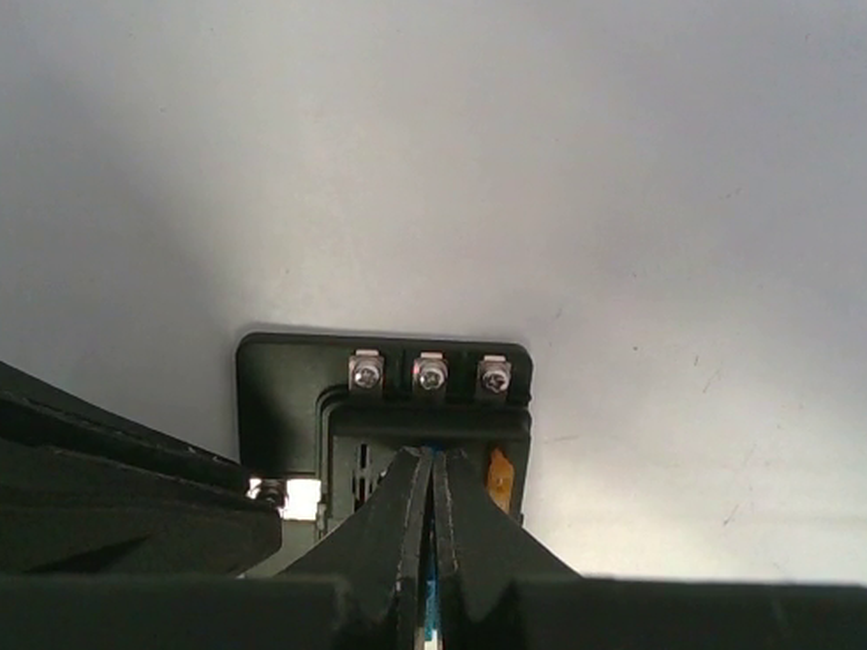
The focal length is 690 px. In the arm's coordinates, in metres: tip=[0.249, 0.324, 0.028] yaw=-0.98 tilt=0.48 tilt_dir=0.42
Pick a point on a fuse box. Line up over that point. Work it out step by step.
Fuse box: at (383, 391)
Spot straight below the gripper: (413, 416)
Gap right in the image ≈ -0.007 m
Gap up in the image ≈ 0.011 m
Image right, in the arm's axes = (cos(yaw), sin(yaw)) = (cos(-0.98), sin(-0.98)) = (0.557, -0.830)
Image up, in the arm's axes = (-sin(yaw), cos(yaw)) = (0.830, 0.557)
Move = gap right × image right + gap up × image up = -0.007 × (0.557, -0.830) + 0.011 × (0.830, 0.557) = (0.005, 0.012) m
New position = tip + move = (0.249, 0.324) + (0.005, 0.012) = (0.254, 0.336) m
Distance to move = √(0.005² + 0.012²) = 0.013 m
Lined up already (within 0.02 m)? 0.013 < 0.02, so yes
